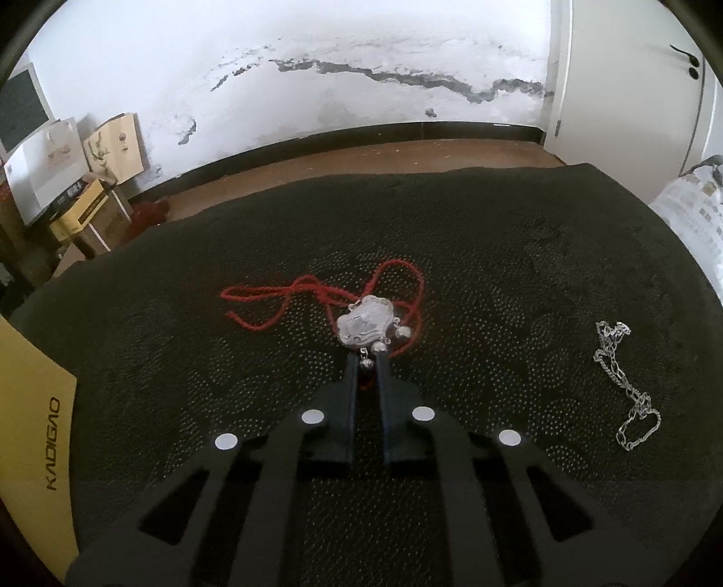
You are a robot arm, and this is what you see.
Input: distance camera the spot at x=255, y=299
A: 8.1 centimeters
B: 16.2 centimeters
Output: B
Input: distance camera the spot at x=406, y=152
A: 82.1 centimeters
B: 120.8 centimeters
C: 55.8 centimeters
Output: B
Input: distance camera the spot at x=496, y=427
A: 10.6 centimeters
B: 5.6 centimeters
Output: A
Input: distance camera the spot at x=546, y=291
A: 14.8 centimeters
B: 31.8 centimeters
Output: A
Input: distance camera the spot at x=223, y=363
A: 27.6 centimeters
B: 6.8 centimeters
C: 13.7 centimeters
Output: C
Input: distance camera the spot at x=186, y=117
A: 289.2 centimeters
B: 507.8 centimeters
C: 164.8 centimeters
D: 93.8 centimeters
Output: D
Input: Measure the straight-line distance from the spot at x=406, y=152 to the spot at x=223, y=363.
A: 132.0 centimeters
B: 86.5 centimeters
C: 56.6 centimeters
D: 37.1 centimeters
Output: A
